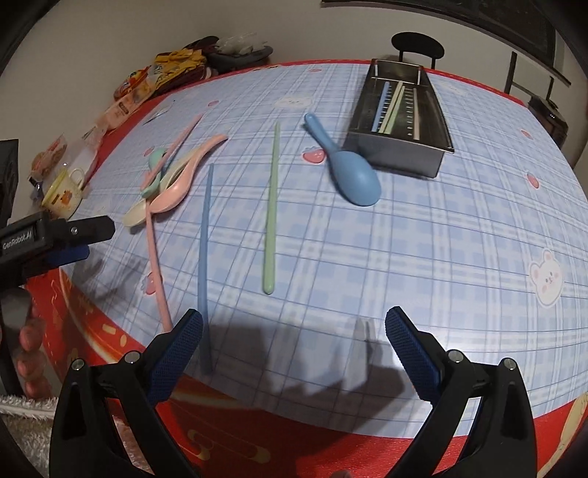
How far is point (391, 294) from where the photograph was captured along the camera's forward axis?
5.63 inches

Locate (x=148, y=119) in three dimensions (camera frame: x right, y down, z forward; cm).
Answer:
(-40.2, -34.9, 46.3)

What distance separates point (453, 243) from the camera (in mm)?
149

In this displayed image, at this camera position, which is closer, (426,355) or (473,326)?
(426,355)

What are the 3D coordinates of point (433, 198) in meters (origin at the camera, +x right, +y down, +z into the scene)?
(0.127, -0.042, 0.173)

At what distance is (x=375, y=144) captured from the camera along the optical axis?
7.04 inches

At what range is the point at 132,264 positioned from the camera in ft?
0.675

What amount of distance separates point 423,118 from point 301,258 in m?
0.256

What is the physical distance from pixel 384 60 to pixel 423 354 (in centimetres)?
44.3

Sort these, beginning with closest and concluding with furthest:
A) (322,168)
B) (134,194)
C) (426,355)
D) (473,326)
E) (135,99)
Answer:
(426,355), (473,326), (322,168), (134,194), (135,99)

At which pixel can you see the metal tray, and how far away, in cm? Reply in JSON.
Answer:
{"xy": [397, 157], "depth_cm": 18.3}

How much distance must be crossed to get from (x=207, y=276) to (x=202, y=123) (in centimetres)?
29.7

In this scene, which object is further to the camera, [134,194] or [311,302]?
[134,194]

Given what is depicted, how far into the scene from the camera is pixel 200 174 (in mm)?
253

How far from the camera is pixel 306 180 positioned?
0.210m

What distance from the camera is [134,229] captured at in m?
0.234

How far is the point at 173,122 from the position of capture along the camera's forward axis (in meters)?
0.381

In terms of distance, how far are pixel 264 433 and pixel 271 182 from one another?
21.4 centimetres
